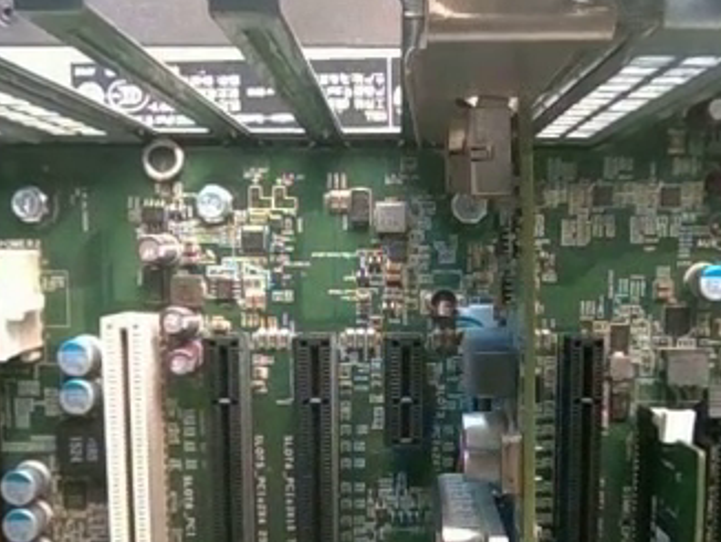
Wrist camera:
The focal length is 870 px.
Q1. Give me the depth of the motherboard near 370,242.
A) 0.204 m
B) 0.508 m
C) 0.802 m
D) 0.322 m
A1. A)

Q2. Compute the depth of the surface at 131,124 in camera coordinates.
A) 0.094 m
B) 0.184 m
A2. B)

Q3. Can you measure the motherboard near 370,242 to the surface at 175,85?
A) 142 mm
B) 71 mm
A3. B)

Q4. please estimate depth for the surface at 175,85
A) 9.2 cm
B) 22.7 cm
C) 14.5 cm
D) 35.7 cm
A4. C)

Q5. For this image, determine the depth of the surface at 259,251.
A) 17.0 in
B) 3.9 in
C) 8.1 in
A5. C)

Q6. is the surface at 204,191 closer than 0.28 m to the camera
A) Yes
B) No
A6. A)

